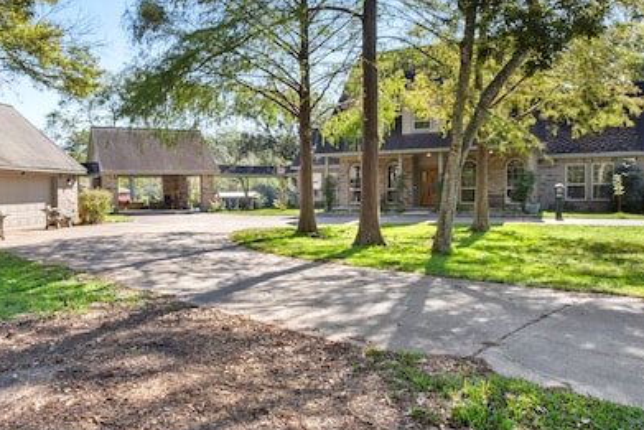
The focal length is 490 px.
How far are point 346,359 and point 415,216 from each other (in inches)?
752

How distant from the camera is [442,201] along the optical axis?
36.0 ft

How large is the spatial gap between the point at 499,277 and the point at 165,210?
2839 centimetres

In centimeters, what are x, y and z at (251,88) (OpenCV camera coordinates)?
(-206, -358, 1368)

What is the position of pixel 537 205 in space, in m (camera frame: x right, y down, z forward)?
(9.15, -0.42, 23.00)

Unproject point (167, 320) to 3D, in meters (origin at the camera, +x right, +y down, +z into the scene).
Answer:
(-1.79, 1.21, 5.39)

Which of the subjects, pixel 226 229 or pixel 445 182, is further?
pixel 226 229

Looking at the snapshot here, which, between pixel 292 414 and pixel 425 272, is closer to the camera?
pixel 292 414

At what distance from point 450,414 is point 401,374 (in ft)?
2.25

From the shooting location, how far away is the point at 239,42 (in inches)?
387

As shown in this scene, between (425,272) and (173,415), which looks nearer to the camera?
(173,415)

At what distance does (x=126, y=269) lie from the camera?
8737 millimetres

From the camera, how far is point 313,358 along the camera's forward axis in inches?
171

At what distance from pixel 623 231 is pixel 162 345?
50.3ft

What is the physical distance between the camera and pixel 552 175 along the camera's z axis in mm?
24567

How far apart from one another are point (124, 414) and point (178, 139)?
436 inches

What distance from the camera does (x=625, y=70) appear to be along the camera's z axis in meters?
13.2

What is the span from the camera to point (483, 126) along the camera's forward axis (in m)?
14.8

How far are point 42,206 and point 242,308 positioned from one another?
16.1 m

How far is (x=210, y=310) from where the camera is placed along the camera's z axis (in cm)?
593

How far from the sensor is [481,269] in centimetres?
907

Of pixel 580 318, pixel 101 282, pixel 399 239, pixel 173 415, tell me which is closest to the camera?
pixel 173 415

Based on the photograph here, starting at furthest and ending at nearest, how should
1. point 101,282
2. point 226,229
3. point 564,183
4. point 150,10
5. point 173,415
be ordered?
point 564,183
point 226,229
point 150,10
point 101,282
point 173,415
